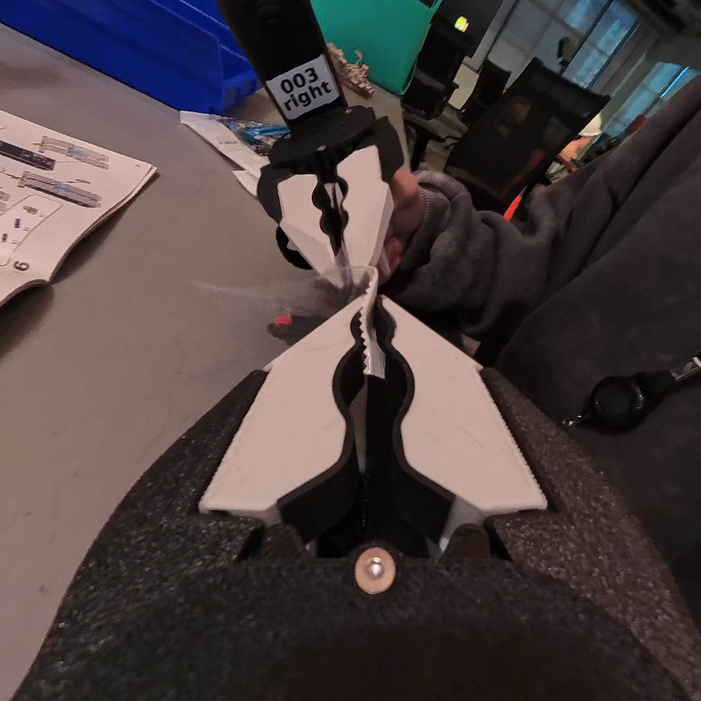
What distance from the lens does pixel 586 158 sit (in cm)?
305.2

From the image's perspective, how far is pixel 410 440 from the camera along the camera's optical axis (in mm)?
76

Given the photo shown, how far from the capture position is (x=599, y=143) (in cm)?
338.5

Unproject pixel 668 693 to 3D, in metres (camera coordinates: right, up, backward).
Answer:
(0.036, -0.038, -0.040)

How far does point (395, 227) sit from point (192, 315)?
0.549 ft

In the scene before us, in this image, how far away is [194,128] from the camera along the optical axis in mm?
455

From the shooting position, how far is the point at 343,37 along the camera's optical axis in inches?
46.16

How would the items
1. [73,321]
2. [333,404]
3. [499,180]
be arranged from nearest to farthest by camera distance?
1. [333,404]
2. [73,321]
3. [499,180]

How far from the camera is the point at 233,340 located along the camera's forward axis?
0.915ft

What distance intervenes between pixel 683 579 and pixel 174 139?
56.8cm

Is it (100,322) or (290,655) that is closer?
(290,655)

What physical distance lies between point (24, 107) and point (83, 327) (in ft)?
0.91

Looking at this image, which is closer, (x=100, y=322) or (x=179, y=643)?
(x=179, y=643)

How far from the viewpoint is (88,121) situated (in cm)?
38.3

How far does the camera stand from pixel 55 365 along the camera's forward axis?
0.721ft

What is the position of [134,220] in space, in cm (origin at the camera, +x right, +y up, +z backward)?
(-17.9, 11.1, -31.9)

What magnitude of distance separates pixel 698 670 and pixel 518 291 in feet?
1.13

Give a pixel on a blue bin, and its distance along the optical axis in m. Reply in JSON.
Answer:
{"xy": [85, 7], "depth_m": 0.413}

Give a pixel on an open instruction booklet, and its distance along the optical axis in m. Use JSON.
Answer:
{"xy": [14, 200], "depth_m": 0.265}
